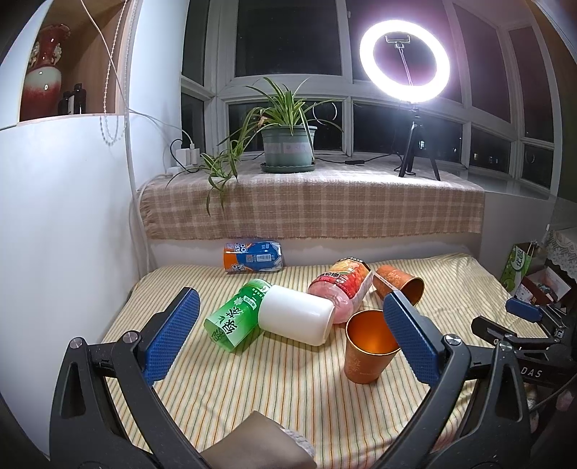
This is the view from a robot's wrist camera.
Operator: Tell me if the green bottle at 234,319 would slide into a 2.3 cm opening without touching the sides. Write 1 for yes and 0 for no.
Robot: 0
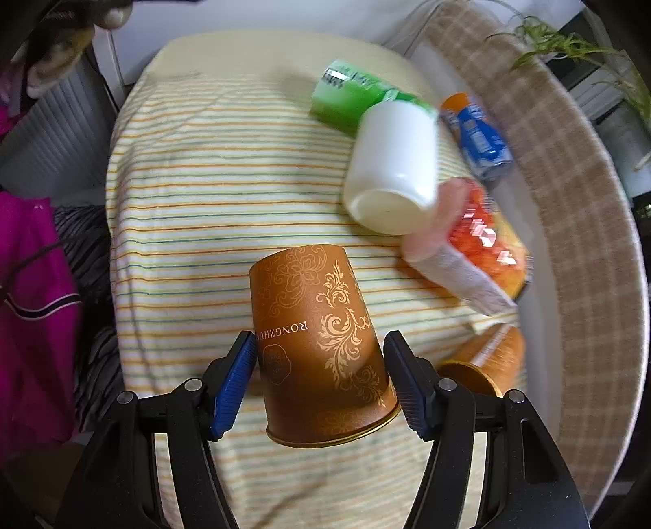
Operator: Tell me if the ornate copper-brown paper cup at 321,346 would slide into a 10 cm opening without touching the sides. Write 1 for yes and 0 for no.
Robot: 1
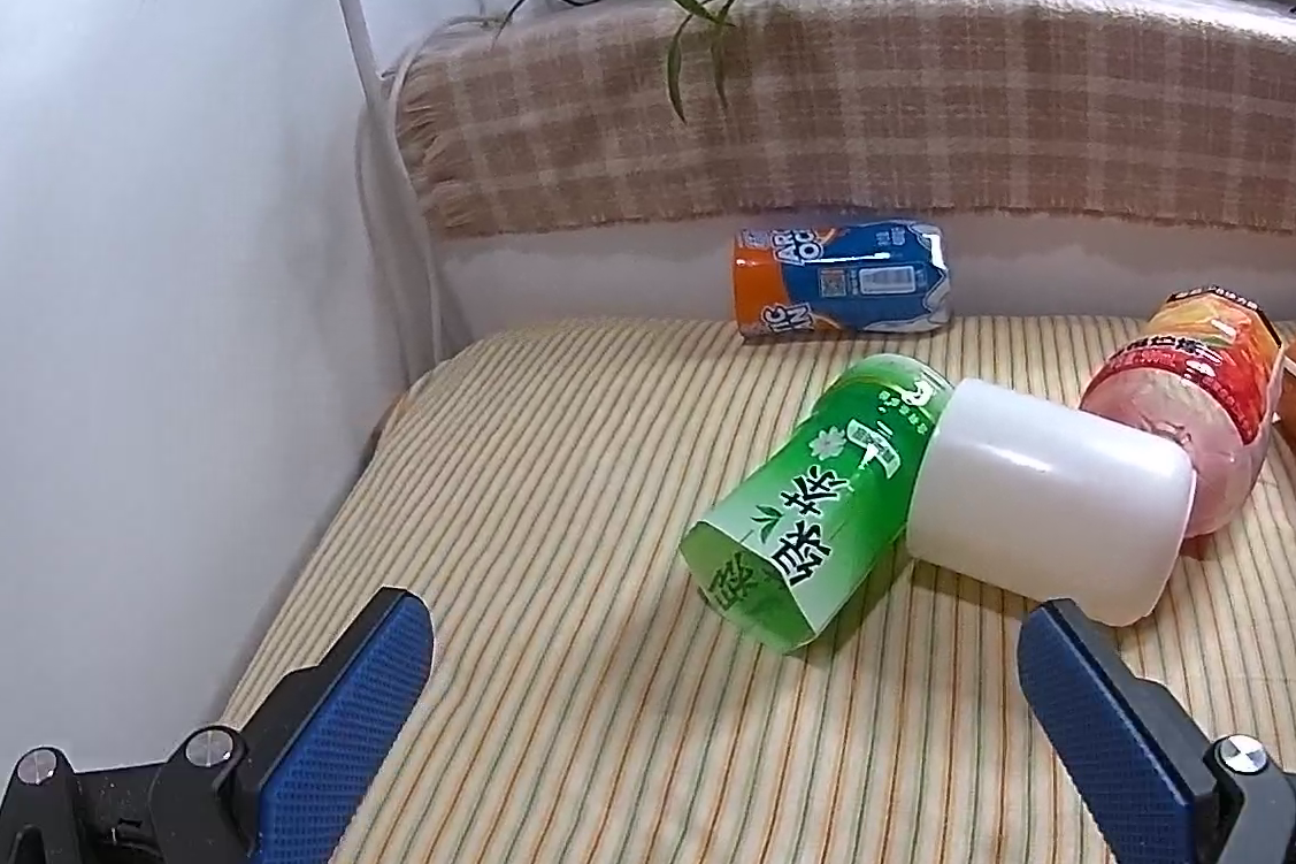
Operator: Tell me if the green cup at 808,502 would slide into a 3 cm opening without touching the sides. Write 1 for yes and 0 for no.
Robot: 0
